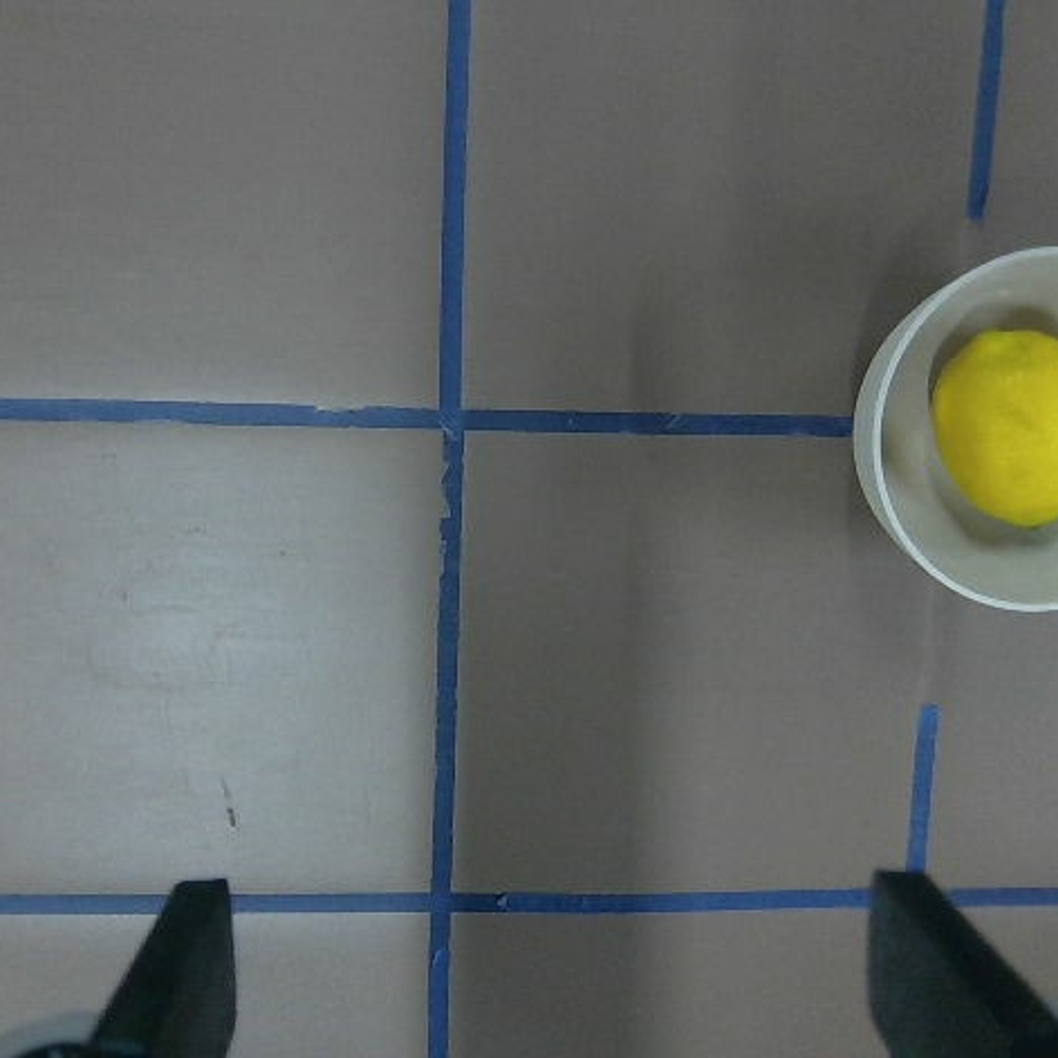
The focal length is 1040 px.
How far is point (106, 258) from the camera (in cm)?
46.2
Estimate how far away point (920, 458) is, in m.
0.500
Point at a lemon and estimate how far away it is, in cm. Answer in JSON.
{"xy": [1018, 413], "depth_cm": 44.7}
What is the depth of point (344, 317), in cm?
47.1
